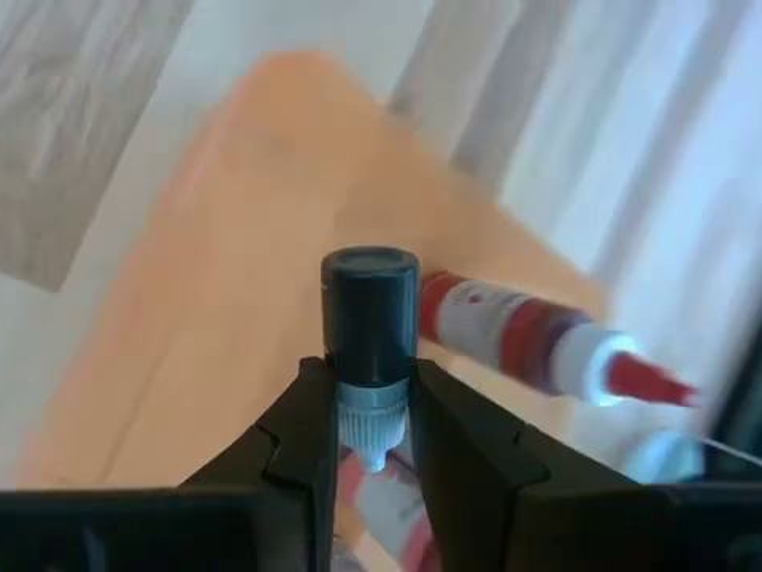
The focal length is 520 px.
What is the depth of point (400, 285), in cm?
9.2
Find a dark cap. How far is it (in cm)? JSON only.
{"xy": [369, 272], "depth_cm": 9.2}
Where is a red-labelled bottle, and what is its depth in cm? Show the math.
Location: (531, 336)
Edge pixels: (542, 392), (568, 307)
Size in pixels = sqrt((568 - 542)**2 + (392 - 307)**2) = 89 px
True size ~ 3.3 cm
Depth = focal length * true size / size in pixels = 520 * 3.3 / 89 = 19.3 cm
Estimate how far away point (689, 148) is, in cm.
33.6
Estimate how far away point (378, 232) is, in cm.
23.8
